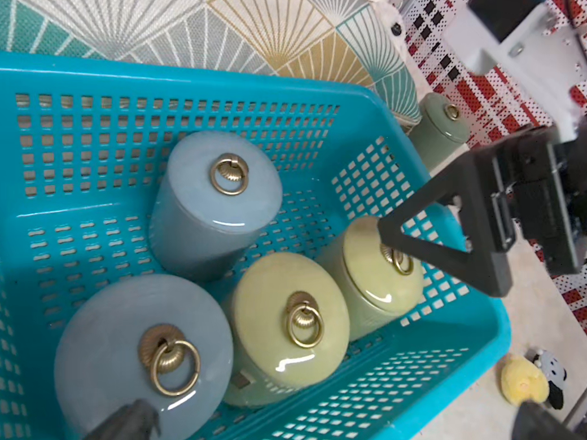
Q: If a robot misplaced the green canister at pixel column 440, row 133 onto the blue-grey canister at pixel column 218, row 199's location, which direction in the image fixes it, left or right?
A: Right
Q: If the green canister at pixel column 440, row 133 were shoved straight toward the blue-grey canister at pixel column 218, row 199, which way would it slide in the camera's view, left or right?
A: Left
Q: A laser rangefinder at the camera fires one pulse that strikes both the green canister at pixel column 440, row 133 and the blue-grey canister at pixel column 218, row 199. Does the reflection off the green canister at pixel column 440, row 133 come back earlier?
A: No
